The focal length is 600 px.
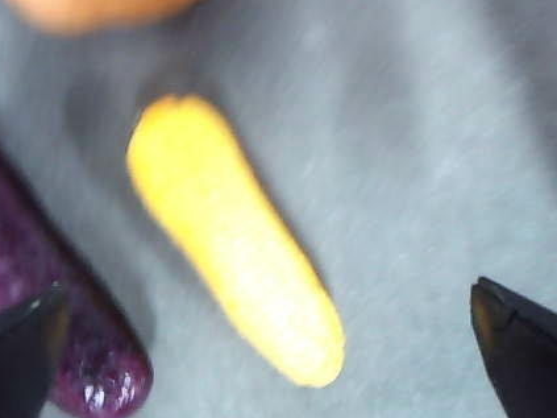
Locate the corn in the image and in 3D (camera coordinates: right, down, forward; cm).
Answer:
[233,238], at (-1.8, 1.1, 23.4)

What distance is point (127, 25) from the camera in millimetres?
269

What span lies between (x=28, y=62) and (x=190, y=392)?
16.1cm

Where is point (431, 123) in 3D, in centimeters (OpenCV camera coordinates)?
(7.4, -4.2, 29.0)

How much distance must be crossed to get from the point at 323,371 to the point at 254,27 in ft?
0.518

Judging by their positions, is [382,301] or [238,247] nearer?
[238,247]

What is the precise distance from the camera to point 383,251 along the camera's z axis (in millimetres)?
283

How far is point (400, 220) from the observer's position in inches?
11.21

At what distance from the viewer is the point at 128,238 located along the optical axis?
264 millimetres

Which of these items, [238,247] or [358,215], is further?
[358,215]

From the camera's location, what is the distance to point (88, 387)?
0.731 feet

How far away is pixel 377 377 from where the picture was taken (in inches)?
10.99

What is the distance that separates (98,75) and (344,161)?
4.70 inches

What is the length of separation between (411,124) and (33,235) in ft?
0.577

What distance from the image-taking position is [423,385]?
0.282 meters

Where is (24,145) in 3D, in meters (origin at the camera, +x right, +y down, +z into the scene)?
(-0.110, -0.028, 0.259)

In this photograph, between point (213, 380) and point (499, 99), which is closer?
point (213, 380)

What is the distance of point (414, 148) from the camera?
288 millimetres
